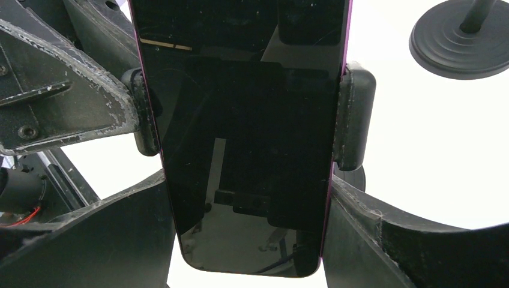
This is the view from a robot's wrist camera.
Query: After a pan to centre the gooseneck stand at (460, 32) that goes twice as far as needed, on which side of centre does the gooseneck stand at (460, 32) end up, right or left?
A. right B. left
Result: B
Query: Would the part of the gooseneck stand at (460, 32) survive a crop that discards the right half of the image?
A. no B. yes
Result: A
